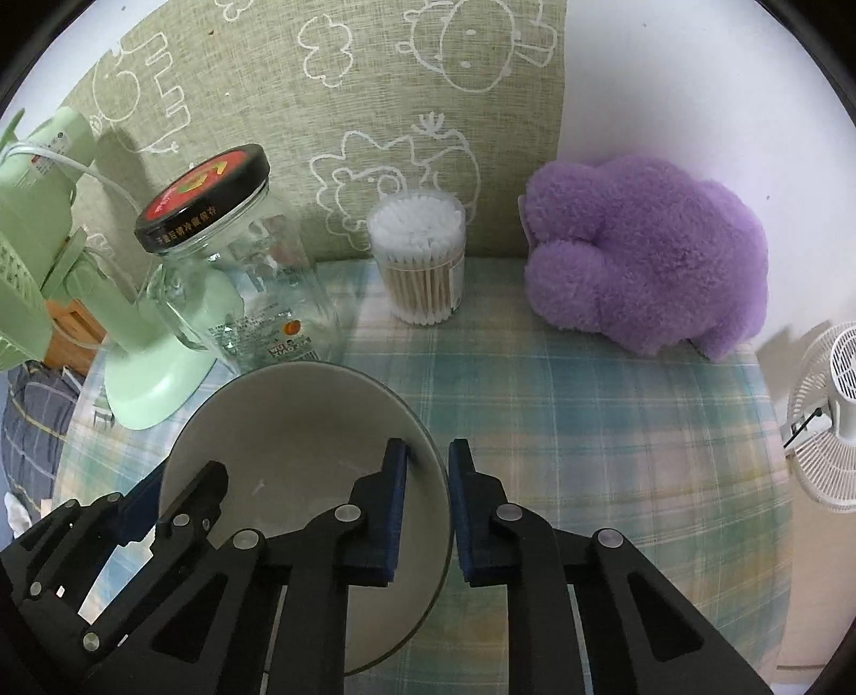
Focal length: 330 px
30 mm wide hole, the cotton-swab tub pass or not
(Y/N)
N
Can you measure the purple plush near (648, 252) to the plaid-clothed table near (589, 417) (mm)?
106
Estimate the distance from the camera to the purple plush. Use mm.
152
